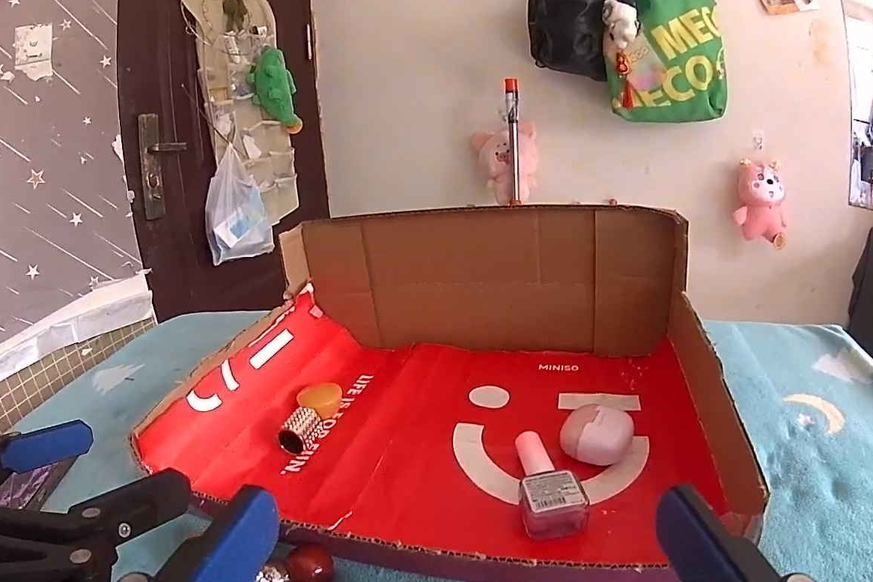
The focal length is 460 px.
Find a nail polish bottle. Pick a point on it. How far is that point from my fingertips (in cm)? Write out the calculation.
Where the fingertips would meet: pixel (469, 483), depth ≈ 12.9 cm
Nail polish bottle: pixel (553, 504), depth ≈ 22.8 cm
Ahead = object depth - fingertip depth = 22.8 - 12.9 = 9.9 cm
Right of the fingertips ≈ 4.5 cm
Down from the fingertips ≈ 4.0 cm
Straight-line distance = sqrt(ahead^2 + right^2 + down^2) = sqrt(9.9^2 + 4.5^2 + 4.0^2) = 11.6 cm
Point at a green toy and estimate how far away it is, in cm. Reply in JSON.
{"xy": [270, 82], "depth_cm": 101.5}
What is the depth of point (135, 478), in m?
0.29
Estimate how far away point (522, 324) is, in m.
0.42
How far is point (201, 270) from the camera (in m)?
1.03
